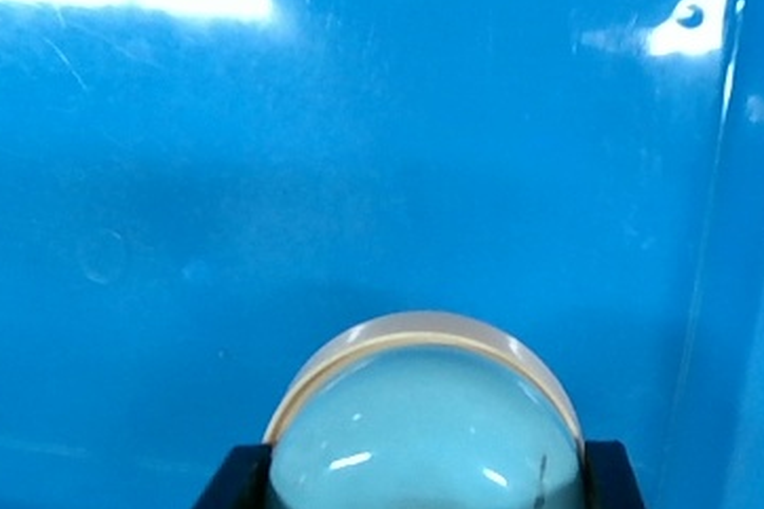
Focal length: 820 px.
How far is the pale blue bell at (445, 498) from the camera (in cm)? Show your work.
Actual size ~ 5.3 cm
Edges: (266, 498), (583, 498)
Size in the image = 583 - 266 = 317 px
Distance from the camera = focal length * actual size / size in the image = 820 * 5.3 / 317 = 13.7 cm
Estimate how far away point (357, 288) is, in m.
0.235
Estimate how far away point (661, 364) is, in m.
0.226
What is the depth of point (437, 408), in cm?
13.5
